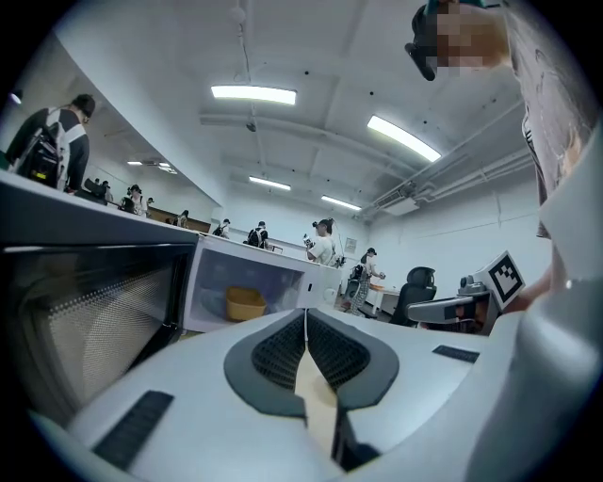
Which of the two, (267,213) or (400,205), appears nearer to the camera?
(400,205)

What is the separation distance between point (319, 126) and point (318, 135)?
18.8 cm

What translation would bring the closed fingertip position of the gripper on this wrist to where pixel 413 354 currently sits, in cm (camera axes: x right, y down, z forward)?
(4.1, -0.2, -6.7)

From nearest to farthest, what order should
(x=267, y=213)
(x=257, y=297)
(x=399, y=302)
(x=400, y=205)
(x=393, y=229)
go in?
(x=257, y=297) < (x=399, y=302) < (x=400, y=205) < (x=393, y=229) < (x=267, y=213)

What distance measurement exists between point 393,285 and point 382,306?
59.3 centimetres

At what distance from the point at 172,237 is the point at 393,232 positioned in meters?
4.592

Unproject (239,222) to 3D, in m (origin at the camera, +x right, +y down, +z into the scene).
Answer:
(-2.134, -0.582, 4.535)

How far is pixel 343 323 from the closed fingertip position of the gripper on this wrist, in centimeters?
3.5

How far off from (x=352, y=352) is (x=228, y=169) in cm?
514.7

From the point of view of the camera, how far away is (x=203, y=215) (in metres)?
4.055

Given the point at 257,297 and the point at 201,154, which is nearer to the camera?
the point at 257,297

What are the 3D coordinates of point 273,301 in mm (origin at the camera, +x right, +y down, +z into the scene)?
(-106, 224, 483)

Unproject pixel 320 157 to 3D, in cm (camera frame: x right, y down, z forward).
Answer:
(41.4, -194.2, 306.5)

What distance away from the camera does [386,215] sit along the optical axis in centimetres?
428.7

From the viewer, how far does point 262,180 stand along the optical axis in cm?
358.6

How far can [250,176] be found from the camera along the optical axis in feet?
11.705

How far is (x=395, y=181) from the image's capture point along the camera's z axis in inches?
119.84

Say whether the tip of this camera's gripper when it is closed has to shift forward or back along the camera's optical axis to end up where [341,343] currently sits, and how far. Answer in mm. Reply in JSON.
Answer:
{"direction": "back", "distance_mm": 42}

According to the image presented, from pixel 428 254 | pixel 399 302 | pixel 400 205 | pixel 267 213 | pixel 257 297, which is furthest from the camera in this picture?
pixel 267 213

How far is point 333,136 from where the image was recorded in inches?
92.08

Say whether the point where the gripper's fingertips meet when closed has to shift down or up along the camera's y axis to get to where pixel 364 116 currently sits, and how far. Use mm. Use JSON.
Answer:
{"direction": "up", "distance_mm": 2119}

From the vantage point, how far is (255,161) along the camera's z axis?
3595 mm

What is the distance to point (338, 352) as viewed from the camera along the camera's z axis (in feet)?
0.224

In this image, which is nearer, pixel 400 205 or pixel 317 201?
pixel 400 205

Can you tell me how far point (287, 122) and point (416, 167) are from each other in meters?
2.825

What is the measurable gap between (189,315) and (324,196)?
3.918m

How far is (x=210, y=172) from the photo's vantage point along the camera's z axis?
3274mm
